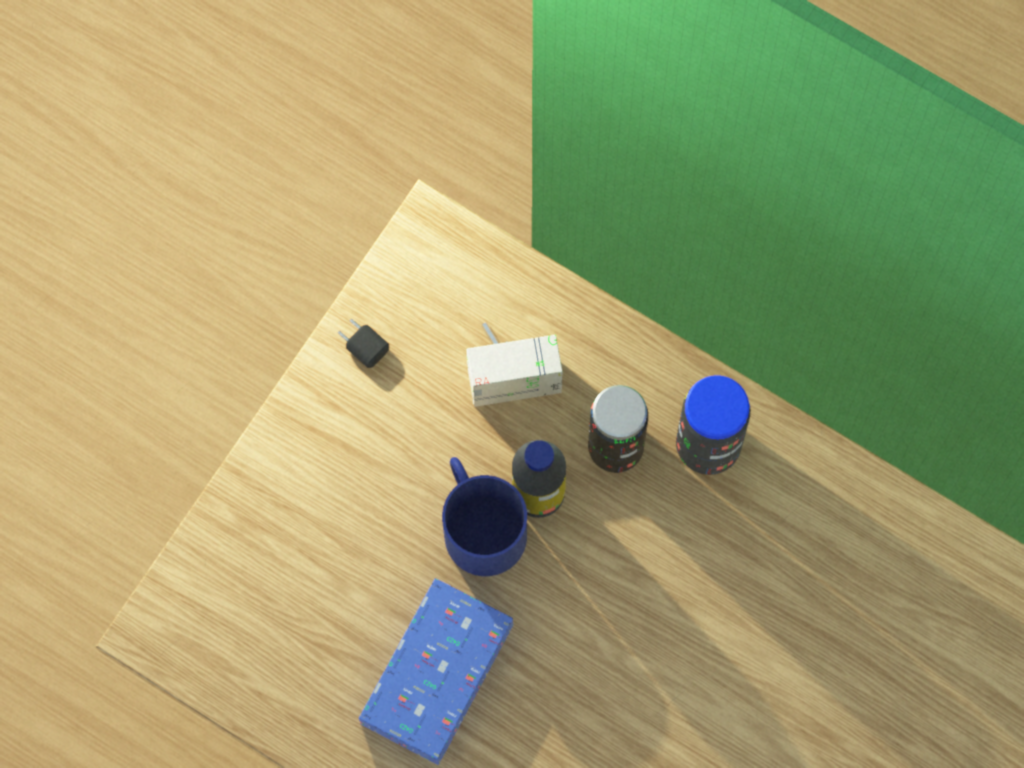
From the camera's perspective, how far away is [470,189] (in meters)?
4.084

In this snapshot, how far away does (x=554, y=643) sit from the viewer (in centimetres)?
298.0

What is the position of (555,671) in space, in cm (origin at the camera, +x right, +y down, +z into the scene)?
(4.6, 30.5, 297.1)

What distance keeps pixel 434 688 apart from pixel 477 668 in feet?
0.163

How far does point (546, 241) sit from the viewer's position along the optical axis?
3945 millimetres

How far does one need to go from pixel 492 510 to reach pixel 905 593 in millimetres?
451

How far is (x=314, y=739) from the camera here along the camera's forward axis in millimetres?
2952

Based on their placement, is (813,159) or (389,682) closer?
(389,682)

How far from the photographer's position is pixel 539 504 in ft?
9.718

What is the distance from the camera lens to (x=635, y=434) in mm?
2906

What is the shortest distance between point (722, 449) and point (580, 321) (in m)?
0.252

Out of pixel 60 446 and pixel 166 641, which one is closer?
pixel 166 641

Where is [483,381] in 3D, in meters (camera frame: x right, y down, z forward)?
(-0.030, -0.003, 2.978)

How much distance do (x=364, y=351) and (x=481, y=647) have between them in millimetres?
355

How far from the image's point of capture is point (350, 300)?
3.090 meters

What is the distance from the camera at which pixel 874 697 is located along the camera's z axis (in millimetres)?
2961

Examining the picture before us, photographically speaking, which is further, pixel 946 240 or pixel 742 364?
pixel 742 364
